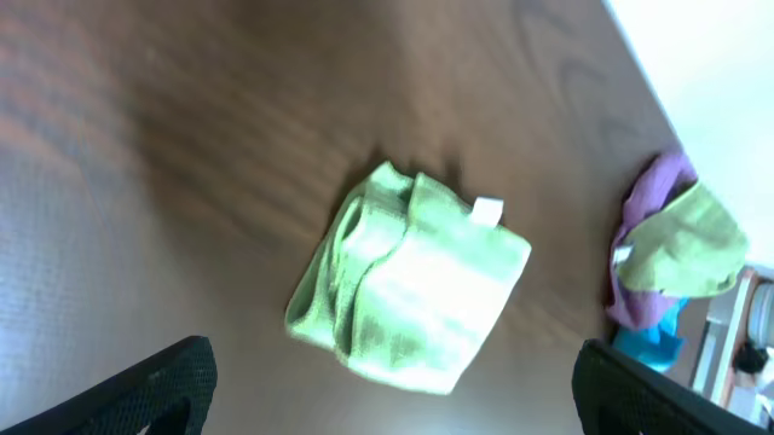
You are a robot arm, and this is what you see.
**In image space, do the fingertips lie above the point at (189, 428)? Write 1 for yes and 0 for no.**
1

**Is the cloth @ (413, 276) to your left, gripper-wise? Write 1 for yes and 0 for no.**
0

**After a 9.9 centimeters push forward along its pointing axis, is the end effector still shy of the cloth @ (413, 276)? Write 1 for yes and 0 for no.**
1

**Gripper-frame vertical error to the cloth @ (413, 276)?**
6.4 centimeters down

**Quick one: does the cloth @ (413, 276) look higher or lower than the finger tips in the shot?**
higher

